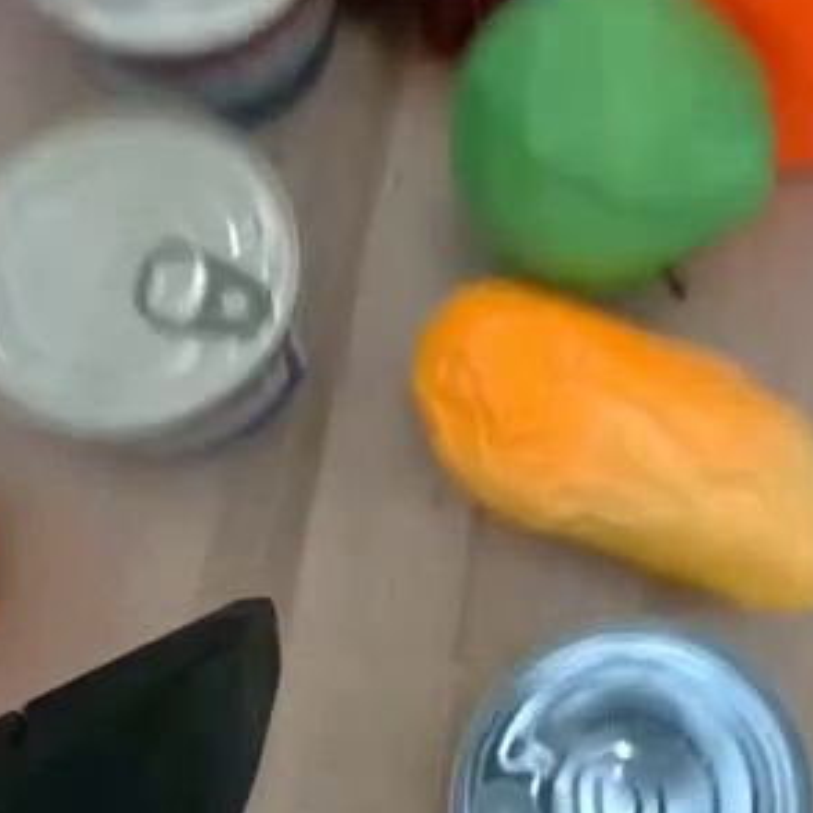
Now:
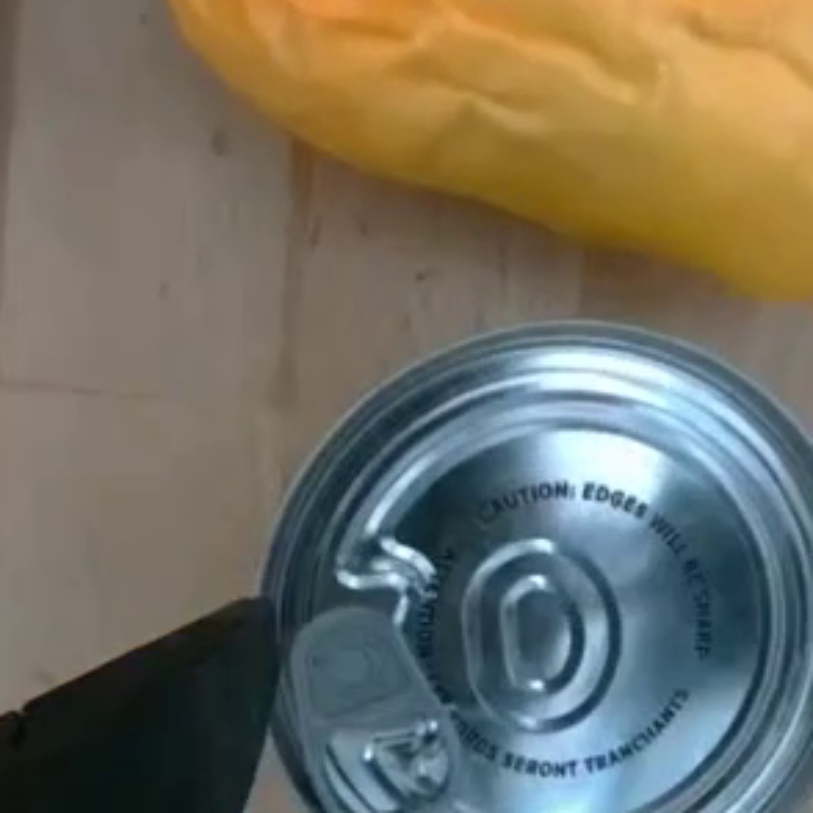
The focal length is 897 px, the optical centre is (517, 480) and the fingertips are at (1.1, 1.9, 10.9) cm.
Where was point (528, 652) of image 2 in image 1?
out of view
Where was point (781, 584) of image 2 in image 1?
[763, 783]
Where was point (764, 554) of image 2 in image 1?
[753, 763]
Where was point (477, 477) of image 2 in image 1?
[581, 707]
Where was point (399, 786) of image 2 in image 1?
out of view
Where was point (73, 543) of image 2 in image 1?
[321, 739]
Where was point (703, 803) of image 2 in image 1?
out of view
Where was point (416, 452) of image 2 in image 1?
[545, 691]
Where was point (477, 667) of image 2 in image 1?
out of view
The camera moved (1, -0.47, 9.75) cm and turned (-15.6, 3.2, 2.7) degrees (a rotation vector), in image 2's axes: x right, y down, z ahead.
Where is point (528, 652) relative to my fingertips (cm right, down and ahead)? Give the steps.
In image 1: out of view, so can't triangulate
Estimated depth ≈ 12.4 cm
Right of the camera = (x − centre x) × depth / focal length = (528 − 517) × 12.4 / 897 = 0.2 cm
Down from the camera = (y − centre y) × depth / focal length = (652 − 480) × 12.4 / 897 = 2.4 cm
Offset = (right, down, depth) − fingertips = (0.2, 2.4, 12.4) − (1.1, 1.9, 10.9) = (-0.9, 0.5, 1.5) cm
Would the fingertips close on that exact spot? maybe
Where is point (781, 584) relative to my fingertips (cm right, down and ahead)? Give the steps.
In image 1: (763, 783)
Lens distortion: small
With the camera's turn undone = (763, 783) rotated by (15.6, -3.2, -2.7) degrees = (706, 516)
Disparity in x = 706 − 781 = -75 px
Pixels from centre = 706 − 517 = 189 px
Depth = (focal length × move right − pixels from centre × move ahead) / disparity = (897 × 1 − 189 × 9.75) / (-75) = (897 − 1842.75) / (-75) = -945.75 / (-75) = 12.6 cm
Right of the camera = (x − centre x) × depth / focal length = (781 − 517) × 12.6 / 897 = 3.7 cm
Down from the camera = (y − centre y) × depth / focal length = (584 − 480) × 12.6 / 897 = 1.5 cm
Offset = (right, down, depth) − fingertips = (3.7, 1.5, 12.6) − (1.1, 1.9, 10.9) = (2.6, -0.4, 1.7) cm
Would the fingertips close on that exact spot? no
